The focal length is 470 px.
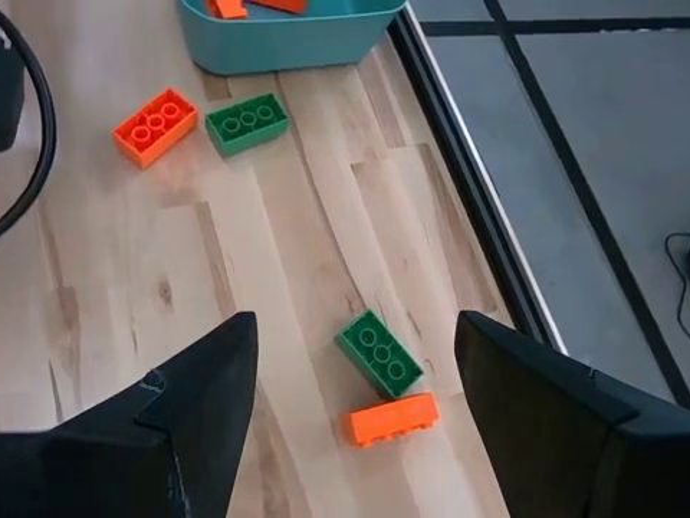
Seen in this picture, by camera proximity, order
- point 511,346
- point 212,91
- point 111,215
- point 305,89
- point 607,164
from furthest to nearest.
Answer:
point 607,164, point 305,89, point 212,91, point 111,215, point 511,346

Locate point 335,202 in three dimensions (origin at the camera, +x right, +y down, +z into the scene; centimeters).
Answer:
(-0.9, -5.0, 41.1)

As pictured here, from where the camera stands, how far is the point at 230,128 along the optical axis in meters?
0.39

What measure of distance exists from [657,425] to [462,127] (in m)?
0.44

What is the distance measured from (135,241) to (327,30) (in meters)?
0.23

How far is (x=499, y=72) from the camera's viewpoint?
1.75 meters

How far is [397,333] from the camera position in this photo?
386 millimetres

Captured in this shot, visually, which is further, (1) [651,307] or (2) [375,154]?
(1) [651,307]

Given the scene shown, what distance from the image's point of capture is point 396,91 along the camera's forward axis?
0.47 meters

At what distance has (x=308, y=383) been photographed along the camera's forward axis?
352mm

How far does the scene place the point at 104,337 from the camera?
323 mm

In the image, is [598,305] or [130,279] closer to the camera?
[130,279]

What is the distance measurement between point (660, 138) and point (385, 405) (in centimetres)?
203.1

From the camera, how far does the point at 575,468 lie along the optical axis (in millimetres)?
68

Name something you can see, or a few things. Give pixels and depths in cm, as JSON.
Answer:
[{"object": "green block", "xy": [380, 354], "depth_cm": 35.7}, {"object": "orange block", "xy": [394, 419], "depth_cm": 32.9}]

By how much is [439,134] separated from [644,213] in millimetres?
1569

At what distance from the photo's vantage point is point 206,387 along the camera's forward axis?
0.07 m

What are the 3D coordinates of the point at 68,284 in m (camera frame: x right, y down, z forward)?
(-0.200, 0.018, 0.328)
